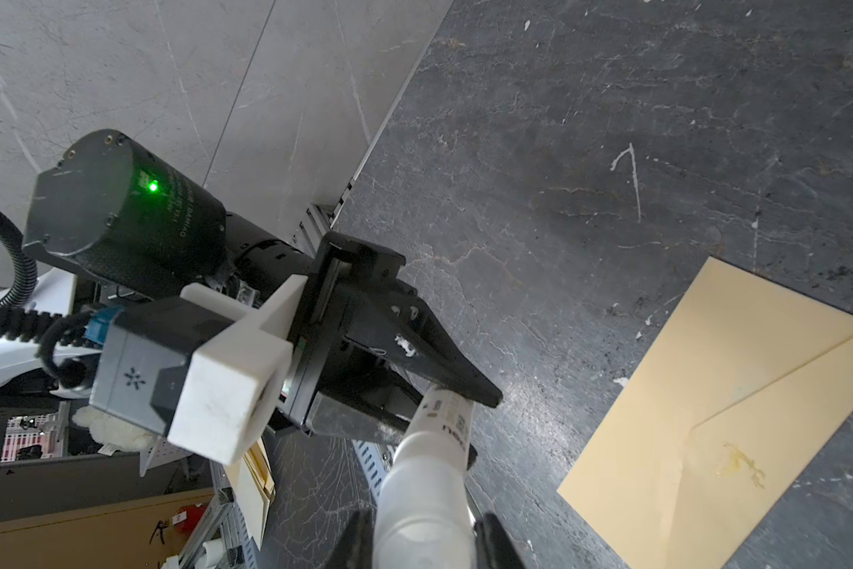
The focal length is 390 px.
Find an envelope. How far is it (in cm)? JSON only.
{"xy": [736, 380], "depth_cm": 27.2}
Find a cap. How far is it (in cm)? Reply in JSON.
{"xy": [424, 549], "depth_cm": 8.9}
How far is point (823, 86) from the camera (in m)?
0.264
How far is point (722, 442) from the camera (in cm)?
27.4
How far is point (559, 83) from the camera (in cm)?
40.3
